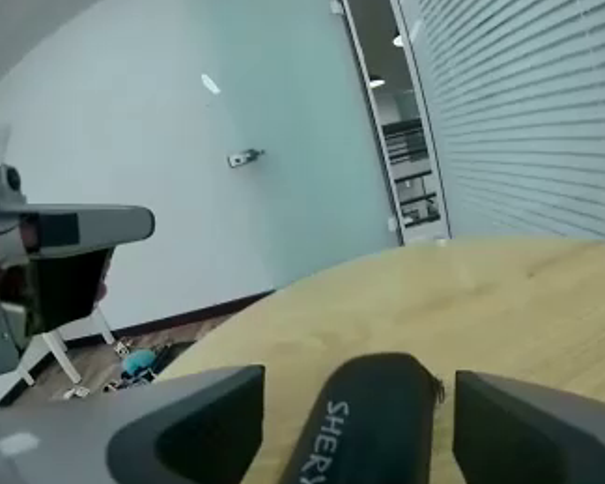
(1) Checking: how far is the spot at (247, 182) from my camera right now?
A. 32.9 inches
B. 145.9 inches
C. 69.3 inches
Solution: C.
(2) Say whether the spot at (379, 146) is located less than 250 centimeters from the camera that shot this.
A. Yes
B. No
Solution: A.
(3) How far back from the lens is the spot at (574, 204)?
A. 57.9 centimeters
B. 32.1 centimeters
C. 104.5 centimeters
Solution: B.
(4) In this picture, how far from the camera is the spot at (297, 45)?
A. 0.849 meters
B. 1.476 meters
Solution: B.
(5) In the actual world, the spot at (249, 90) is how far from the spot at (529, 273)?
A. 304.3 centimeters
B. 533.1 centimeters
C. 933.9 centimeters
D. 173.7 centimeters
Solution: D.
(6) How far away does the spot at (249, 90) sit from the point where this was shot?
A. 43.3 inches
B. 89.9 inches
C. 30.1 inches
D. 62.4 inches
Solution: D.
